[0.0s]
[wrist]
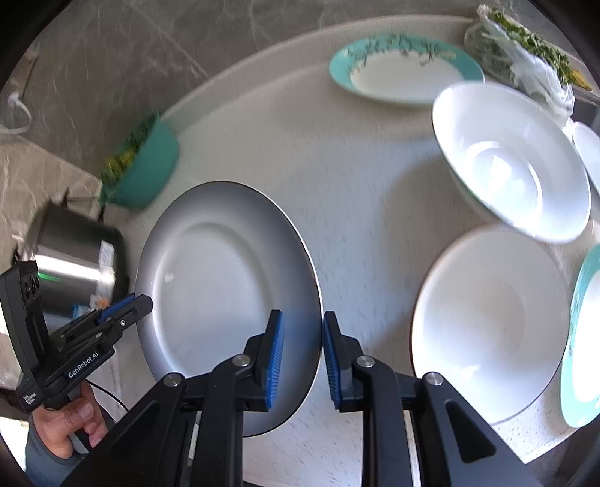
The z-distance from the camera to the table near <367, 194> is 0.191 metres.
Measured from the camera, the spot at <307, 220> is 0.208 metres away.
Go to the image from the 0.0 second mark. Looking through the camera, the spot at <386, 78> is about 0.215 metres away.
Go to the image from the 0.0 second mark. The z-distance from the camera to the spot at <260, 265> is 0.158 metres.
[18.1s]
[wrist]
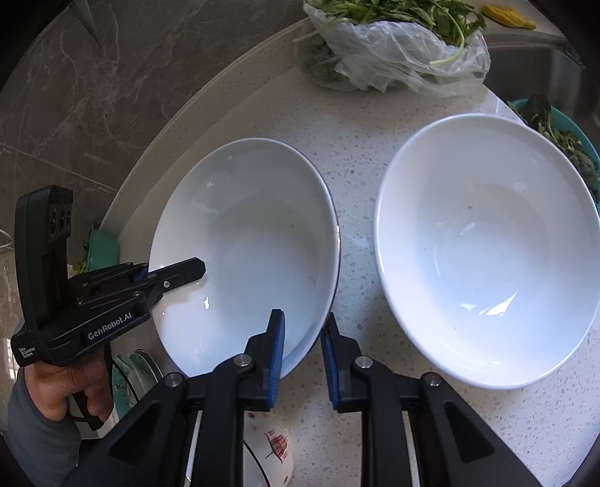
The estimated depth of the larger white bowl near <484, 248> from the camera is 0.108 metres.
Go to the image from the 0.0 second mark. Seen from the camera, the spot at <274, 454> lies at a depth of 0.163 metres.
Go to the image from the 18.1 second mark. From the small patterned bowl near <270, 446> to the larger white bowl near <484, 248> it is 0.177 metres.
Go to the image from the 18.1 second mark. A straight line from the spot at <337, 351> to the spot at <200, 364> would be 0.109 metres long.
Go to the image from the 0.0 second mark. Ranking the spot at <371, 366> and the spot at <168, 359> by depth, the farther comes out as the spot at <168, 359>.
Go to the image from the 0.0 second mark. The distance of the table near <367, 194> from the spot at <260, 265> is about 0.111 metres.
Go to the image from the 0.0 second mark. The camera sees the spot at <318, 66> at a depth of 0.269 metres.
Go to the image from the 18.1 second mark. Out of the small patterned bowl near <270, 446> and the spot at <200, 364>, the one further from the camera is the spot at <200, 364>.
